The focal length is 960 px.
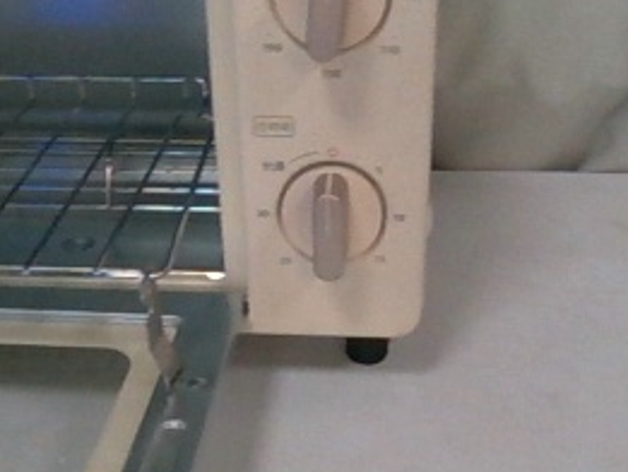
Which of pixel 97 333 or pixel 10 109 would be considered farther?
pixel 10 109

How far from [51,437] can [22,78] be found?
0.23 metres

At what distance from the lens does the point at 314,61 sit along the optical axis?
305mm

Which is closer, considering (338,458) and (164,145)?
(338,458)

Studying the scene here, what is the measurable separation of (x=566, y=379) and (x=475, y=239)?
122mm

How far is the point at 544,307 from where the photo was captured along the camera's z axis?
17.22 inches

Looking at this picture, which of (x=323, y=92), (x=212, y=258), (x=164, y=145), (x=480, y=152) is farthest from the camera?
(x=480, y=152)

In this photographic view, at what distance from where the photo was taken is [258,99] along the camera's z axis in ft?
1.03

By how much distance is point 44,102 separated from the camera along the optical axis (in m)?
0.51

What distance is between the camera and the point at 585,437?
35.5 centimetres

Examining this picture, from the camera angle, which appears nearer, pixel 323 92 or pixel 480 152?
pixel 323 92

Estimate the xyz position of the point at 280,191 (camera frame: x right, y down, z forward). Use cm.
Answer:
(-1.2, -1.5, 32.7)

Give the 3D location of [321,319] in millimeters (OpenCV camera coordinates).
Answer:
(2, 31, 352)

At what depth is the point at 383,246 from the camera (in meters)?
0.34

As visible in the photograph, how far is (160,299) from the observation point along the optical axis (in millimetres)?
347

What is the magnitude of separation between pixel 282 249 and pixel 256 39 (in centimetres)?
7.4

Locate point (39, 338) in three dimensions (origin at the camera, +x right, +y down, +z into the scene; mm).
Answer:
(-98, 37, 339)

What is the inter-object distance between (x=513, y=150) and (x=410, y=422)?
9.80 inches

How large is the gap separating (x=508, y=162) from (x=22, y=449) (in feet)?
1.11

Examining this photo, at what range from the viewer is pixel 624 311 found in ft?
1.42

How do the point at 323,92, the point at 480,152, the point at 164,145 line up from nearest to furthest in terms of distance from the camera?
the point at 323,92 < the point at 164,145 < the point at 480,152

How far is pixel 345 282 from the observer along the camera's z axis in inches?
13.48

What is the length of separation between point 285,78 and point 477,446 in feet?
0.49
